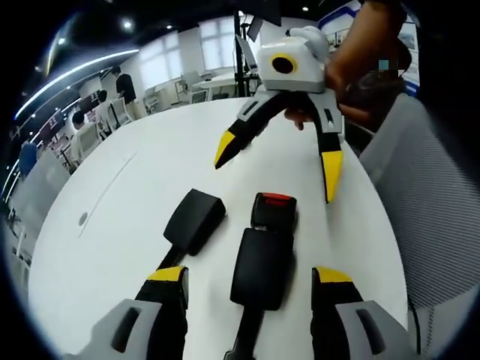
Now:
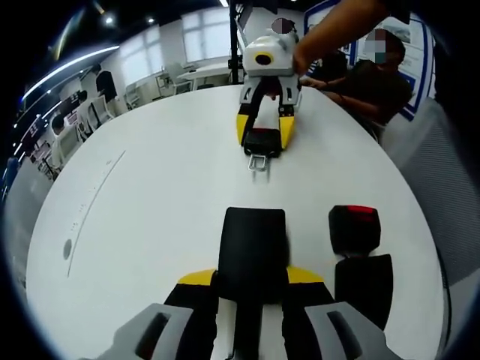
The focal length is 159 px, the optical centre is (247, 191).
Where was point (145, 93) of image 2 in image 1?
[164, 97]
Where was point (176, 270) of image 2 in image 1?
[152, 226]
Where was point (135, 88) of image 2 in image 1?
[154, 92]
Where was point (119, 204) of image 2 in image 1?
[128, 188]
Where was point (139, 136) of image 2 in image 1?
[150, 141]
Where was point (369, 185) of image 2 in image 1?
[316, 183]
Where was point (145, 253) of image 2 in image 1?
[137, 216]
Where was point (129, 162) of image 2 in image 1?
[139, 160]
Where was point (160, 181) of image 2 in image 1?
[157, 174]
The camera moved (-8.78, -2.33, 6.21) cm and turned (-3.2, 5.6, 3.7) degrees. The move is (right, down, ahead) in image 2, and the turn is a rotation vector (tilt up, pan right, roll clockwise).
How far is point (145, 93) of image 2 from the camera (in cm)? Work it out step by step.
In image 1: (164, 97)
Lens distortion: too large to triangulate
Estimated depth ≈ 270.8 cm
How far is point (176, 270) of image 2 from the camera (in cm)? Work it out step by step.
In image 1: (152, 226)
Lens distortion: too large to triangulate
Estimated depth ≈ 12.4 cm
